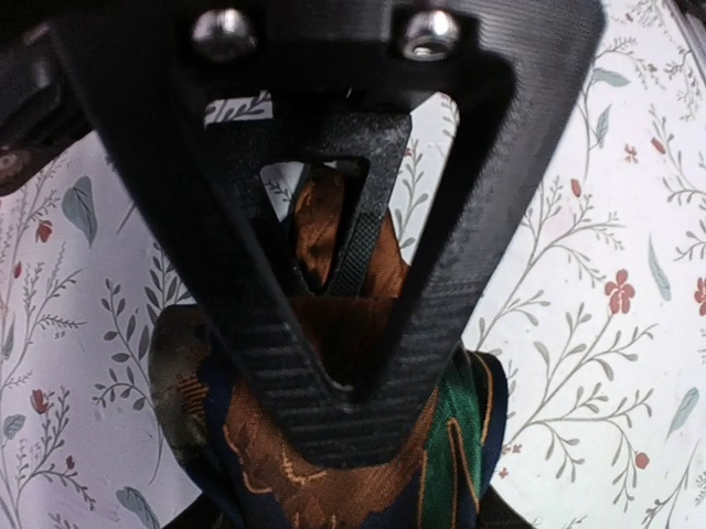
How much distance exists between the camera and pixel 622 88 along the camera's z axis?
0.492ft

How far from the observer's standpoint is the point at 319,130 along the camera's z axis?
9.4 centimetres

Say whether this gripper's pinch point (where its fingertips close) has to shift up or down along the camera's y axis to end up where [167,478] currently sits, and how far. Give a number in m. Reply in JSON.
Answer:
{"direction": "down", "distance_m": 0.032}

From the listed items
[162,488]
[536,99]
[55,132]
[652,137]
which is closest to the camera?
[536,99]

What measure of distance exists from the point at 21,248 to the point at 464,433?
19.5 cm

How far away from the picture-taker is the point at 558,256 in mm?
132

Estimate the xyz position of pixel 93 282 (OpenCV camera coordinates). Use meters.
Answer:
(-0.105, 0.010, 0.129)

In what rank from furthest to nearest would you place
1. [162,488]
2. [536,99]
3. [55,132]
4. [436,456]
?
[162,488], [55,132], [436,456], [536,99]

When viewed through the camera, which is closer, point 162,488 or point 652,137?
point 162,488

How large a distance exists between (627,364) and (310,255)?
13.6 cm

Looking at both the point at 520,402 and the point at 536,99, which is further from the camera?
the point at 520,402

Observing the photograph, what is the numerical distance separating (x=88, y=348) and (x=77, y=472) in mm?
57

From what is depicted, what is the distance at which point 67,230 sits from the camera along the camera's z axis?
0.134 m

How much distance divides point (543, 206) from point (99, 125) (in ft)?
0.484

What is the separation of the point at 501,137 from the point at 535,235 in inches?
4.29

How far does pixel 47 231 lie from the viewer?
0.438 ft

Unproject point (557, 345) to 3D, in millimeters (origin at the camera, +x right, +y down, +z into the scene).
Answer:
(79, 33, 126)

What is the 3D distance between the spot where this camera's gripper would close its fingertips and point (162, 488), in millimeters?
84

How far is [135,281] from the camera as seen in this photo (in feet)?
0.426

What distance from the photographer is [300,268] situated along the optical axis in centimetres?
11.3

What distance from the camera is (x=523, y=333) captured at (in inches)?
4.99

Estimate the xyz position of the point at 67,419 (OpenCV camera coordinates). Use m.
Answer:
(-0.119, 0.068, 0.118)

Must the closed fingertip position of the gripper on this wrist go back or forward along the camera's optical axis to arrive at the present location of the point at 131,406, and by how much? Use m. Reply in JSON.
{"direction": "forward", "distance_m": 0.027}

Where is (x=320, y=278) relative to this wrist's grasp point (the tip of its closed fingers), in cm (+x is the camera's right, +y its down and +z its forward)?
(-0.9, -4.6, 1.7)

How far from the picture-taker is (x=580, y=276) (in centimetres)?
13.1
